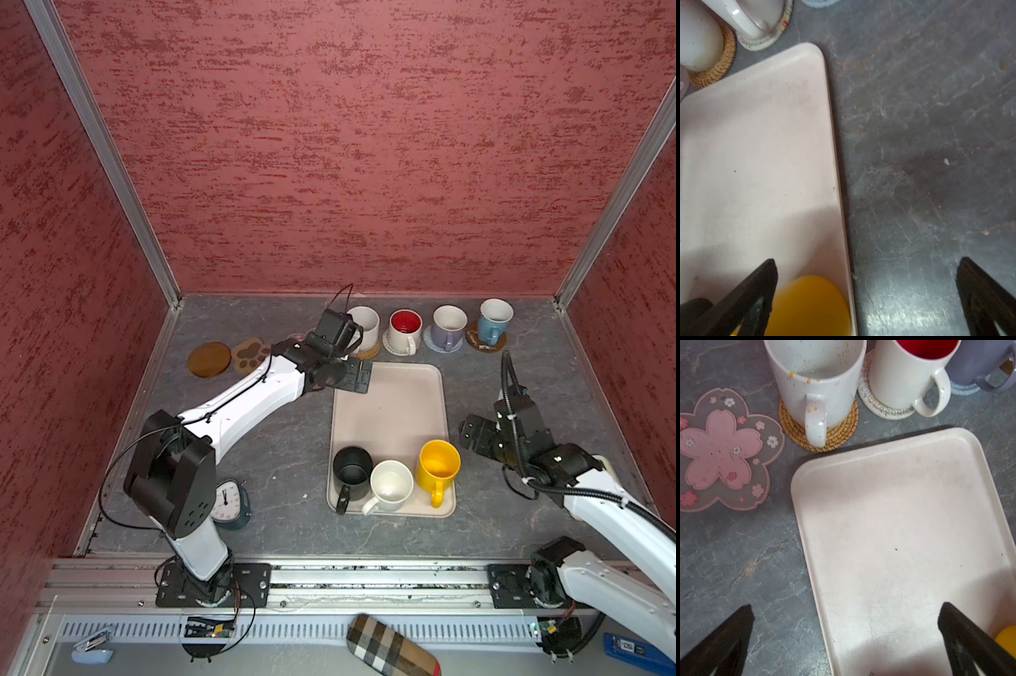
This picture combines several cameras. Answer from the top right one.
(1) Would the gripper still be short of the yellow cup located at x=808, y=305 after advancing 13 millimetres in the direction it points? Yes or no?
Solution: yes
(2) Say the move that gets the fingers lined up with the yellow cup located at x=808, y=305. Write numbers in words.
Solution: left forty-three millimetres, then down seventy-four millimetres
